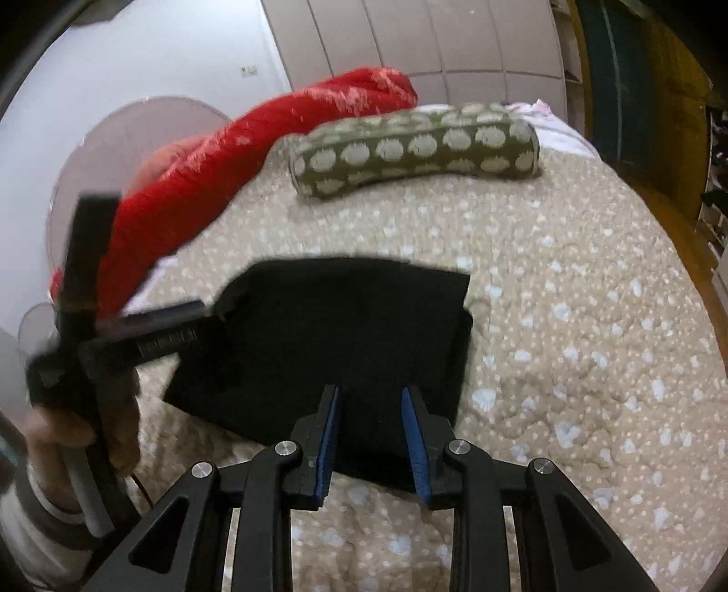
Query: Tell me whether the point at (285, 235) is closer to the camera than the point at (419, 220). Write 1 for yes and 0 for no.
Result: 0
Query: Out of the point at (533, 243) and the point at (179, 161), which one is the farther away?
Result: the point at (179, 161)
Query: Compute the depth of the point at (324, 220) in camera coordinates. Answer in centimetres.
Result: about 37.1 cm
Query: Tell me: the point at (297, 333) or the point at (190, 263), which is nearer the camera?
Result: the point at (297, 333)
